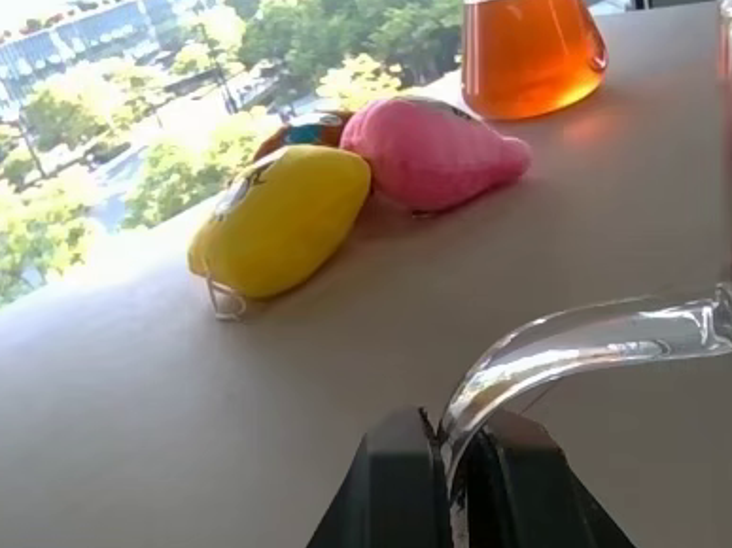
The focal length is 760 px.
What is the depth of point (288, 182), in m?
0.355
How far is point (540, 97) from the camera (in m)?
0.474
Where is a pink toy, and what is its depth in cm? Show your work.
Location: (432, 155)
Opposite edges: (351, 118), (492, 188)
Span in the image = √((492 - 351)² + (188 - 118)²) = 157 px
Real span ≈ 8.5 cm
Distance from the camera = focal length · real span / span in the image = 760 · 8.5 / 157 = 41.1 cm
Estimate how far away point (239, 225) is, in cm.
36.2
